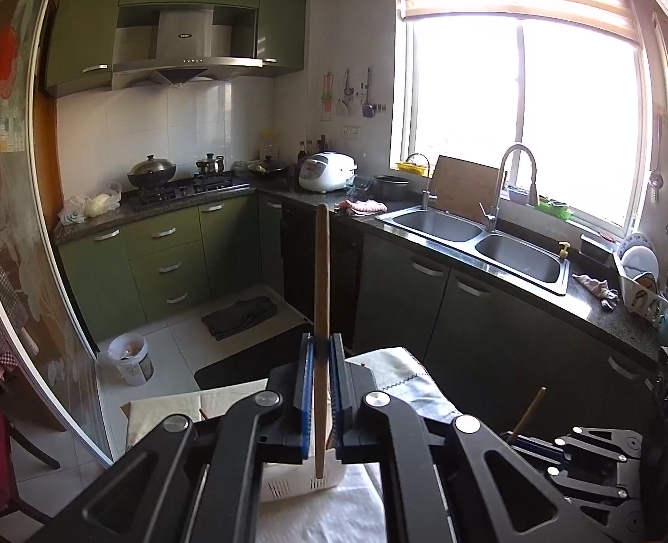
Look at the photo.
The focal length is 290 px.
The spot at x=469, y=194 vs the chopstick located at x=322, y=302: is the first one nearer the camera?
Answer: No
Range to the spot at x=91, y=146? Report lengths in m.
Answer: The camera sees the spot at x=91, y=146 at a depth of 1.25 meters.
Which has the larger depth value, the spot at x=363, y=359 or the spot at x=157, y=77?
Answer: From the camera's viewpoint, the farther of the spot at x=363, y=359 and the spot at x=157, y=77 is the spot at x=157, y=77.
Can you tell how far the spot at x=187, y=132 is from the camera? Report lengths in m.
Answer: The distance from the camera to the spot at x=187, y=132 is 1.70 meters.
